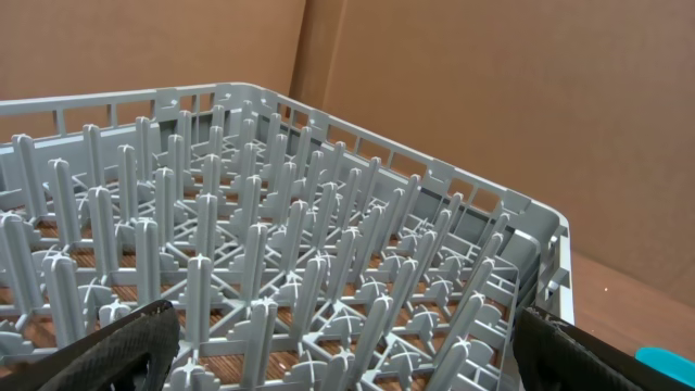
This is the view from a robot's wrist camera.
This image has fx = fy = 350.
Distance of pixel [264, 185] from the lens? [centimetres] 49 centimetres
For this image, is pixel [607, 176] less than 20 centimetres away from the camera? no
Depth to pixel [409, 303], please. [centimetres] 34 centimetres
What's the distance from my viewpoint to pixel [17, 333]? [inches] 8 inches
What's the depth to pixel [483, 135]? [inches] 23 inches
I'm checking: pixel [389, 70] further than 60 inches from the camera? no
